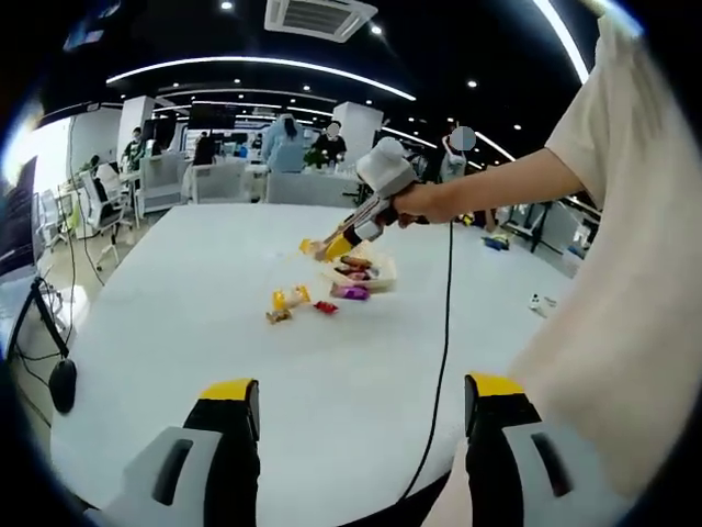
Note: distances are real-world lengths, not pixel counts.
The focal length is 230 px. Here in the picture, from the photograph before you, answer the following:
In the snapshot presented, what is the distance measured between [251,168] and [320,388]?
2840 millimetres

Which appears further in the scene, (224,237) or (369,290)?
(224,237)

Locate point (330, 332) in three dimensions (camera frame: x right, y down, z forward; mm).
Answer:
(-46, 106, 394)

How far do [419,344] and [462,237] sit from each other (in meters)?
1.045

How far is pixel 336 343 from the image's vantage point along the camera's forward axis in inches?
14.68

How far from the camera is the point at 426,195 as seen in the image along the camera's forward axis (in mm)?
310

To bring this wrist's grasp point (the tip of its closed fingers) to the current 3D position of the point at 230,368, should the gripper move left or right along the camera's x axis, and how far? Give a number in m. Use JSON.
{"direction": "left", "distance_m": 0.176}

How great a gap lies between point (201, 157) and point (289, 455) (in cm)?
211.6

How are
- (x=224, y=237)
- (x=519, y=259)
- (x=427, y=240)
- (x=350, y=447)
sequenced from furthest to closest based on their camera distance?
(x=519, y=259)
(x=427, y=240)
(x=224, y=237)
(x=350, y=447)

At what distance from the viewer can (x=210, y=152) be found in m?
1.503

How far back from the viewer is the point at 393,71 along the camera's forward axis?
118.84 inches

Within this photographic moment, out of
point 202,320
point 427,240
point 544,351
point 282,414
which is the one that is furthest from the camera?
point 427,240

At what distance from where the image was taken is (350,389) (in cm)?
29.7

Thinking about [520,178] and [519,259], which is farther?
[519,259]

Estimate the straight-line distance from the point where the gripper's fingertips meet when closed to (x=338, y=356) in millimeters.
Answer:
240

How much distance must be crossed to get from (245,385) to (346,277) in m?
0.422

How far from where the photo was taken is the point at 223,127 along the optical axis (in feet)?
6.678

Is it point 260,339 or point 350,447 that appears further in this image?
point 260,339

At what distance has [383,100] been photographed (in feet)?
14.801

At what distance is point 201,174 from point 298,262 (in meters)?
1.534

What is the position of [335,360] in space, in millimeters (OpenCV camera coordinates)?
(-34, 138, 339)

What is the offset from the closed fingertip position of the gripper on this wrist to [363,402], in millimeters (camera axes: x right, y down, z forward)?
(11, 127, 155)

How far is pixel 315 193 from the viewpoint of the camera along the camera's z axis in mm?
1296

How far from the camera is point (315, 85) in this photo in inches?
160.30

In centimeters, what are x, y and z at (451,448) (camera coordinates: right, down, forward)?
(12.4, 23.4, 22.2)

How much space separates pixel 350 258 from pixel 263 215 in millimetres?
487

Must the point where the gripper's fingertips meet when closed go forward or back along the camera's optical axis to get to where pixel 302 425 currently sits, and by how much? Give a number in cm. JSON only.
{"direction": "forward", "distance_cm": 10.7}
